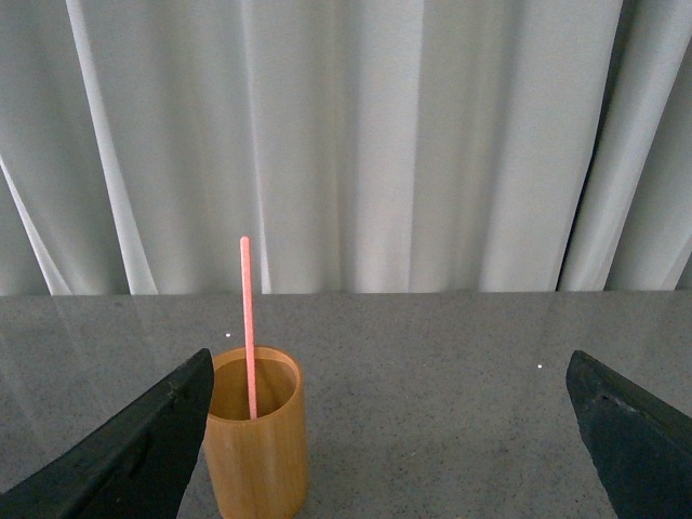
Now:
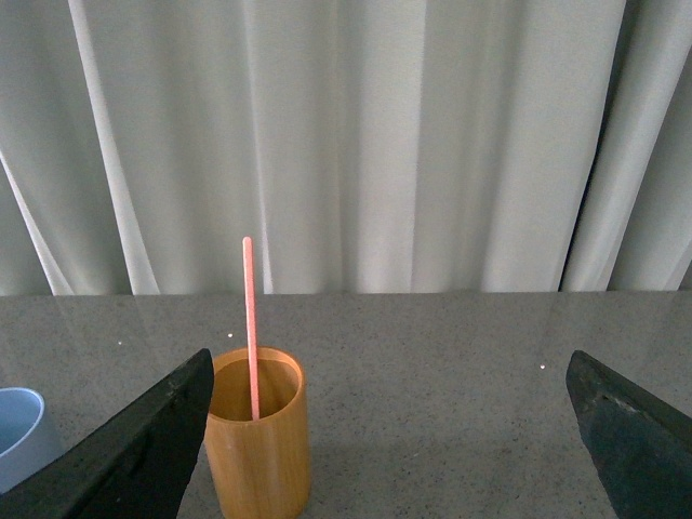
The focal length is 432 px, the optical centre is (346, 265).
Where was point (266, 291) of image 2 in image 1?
[264, 291]
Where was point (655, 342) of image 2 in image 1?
[652, 341]
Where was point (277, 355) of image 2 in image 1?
[275, 354]
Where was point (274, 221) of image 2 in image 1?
[272, 221]
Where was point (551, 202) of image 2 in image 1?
[549, 202]
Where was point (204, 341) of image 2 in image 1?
[202, 341]
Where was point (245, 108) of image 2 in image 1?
[243, 108]
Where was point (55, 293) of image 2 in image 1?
[53, 293]
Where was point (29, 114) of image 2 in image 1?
[27, 114]
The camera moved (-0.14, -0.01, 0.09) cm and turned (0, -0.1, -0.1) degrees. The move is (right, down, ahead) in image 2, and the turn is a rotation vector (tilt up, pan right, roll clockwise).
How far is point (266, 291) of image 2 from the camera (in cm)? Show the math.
Match in image 1: (264, 291)
Lens distortion: small
Without the rotation = (264, 291) rotated by (0, 0.1, 0.1) degrees = (265, 291)
Parallax in x = 265 − 266 = -1 px, too small to triangulate
Depth by eye ≈ 65.6 cm
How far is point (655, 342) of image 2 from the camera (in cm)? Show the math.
Match in image 1: (652, 341)
Lens distortion: small
Without the rotation = (652, 341) rotated by (0, 0.1, 0.1) degrees = (653, 342)
Parallax in x = 653 − 655 = -2 px, too small to triangulate
Depth by eye ≈ 54.9 cm
